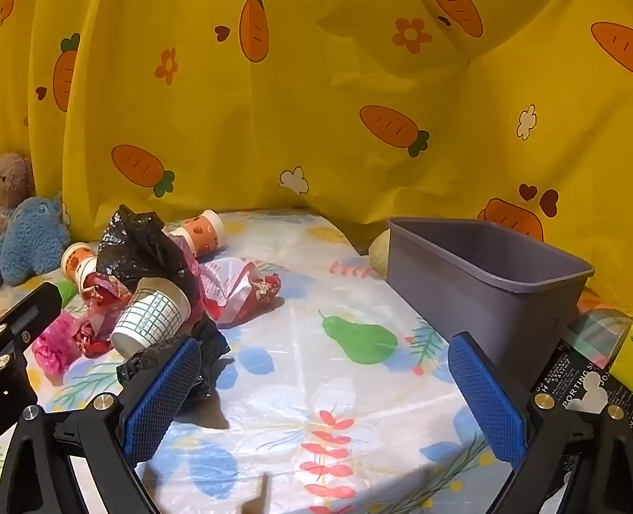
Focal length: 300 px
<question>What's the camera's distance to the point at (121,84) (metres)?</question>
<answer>0.468 m</answer>
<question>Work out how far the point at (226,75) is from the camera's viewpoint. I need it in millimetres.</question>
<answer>447 mm</answer>
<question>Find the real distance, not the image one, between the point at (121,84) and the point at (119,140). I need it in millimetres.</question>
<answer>128 mm</answer>
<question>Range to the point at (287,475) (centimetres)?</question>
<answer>16.4 cm</answer>
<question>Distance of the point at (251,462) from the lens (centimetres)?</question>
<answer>17.2 cm</answer>
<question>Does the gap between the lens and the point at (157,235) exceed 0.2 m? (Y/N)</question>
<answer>Y</answer>
